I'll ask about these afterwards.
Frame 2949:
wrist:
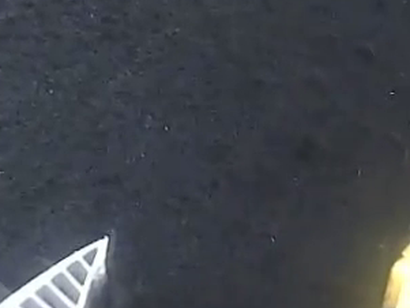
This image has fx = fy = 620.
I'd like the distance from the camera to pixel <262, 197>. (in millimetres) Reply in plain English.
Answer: It's 199 millimetres away.
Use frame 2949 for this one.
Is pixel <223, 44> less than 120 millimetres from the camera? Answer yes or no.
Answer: No.
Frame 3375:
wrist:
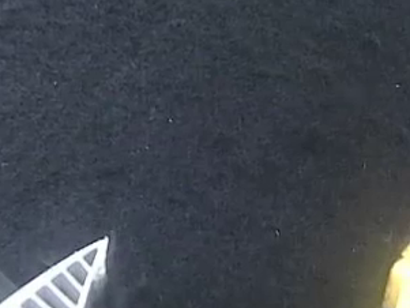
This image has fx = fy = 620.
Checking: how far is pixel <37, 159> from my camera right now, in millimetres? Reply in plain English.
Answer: I'd estimate 174 millimetres.
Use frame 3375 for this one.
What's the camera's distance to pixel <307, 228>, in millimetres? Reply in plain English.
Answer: I'd estimate 198 millimetres.
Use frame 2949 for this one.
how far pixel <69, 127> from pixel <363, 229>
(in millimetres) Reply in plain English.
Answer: About 102 millimetres.
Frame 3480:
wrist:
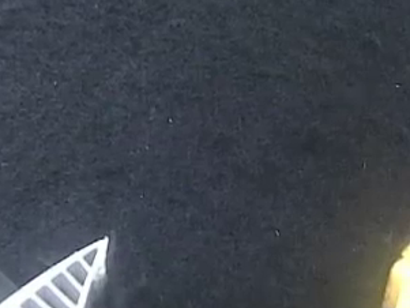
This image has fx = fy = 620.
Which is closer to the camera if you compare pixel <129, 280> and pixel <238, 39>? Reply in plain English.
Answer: Pixel <129, 280> is in front.
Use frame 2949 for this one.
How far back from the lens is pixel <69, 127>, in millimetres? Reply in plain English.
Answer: It's about 183 millimetres away.
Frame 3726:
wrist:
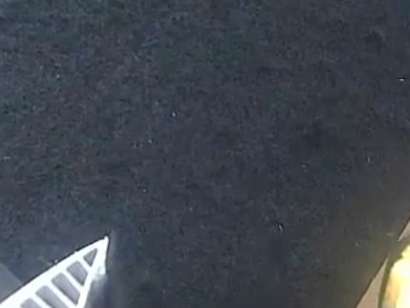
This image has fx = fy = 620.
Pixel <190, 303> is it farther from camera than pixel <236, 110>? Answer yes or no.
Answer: No.
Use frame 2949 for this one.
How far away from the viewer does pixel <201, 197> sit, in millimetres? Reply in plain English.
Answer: It's roughly 191 millimetres from the lens.
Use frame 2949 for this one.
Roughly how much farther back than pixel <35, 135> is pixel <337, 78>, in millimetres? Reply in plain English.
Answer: by 54 millimetres
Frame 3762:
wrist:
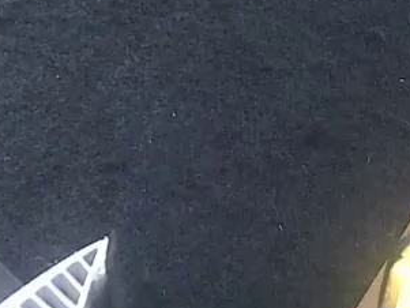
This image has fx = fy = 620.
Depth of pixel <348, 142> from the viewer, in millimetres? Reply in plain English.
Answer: Estimated at 215 millimetres.
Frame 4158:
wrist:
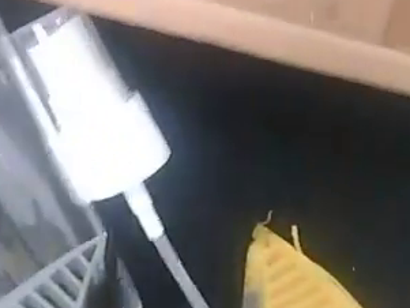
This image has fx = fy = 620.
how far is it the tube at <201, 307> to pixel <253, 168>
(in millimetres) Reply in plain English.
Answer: 43 millimetres or so.
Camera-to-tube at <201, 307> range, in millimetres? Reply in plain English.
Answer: Estimated at 178 millimetres.
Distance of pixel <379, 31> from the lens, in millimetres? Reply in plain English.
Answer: Somewhere near 172 millimetres.
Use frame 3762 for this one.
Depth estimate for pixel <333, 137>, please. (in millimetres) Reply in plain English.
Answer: Pixel <333, 137> sits about 214 millimetres away.
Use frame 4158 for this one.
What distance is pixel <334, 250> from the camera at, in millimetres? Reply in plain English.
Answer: Its depth is about 185 millimetres.
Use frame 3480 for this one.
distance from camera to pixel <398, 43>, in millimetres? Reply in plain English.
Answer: Maybe 247 millimetres.
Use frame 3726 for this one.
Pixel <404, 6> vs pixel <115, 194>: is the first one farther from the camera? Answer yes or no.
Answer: Yes.
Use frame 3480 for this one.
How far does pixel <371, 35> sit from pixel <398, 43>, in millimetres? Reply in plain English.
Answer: That's roughly 12 millimetres.
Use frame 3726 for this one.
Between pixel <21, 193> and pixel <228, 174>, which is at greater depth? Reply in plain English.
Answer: Pixel <228, 174> is further.
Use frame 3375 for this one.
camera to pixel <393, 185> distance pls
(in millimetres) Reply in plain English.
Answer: 218 millimetres, roughly.
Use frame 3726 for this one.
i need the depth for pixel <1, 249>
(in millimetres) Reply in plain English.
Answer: 159 millimetres, roughly.
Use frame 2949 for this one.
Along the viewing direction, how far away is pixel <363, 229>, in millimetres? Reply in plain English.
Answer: Maybe 208 millimetres.
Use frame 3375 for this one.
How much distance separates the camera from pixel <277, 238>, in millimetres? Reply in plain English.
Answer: The depth is 192 millimetres.
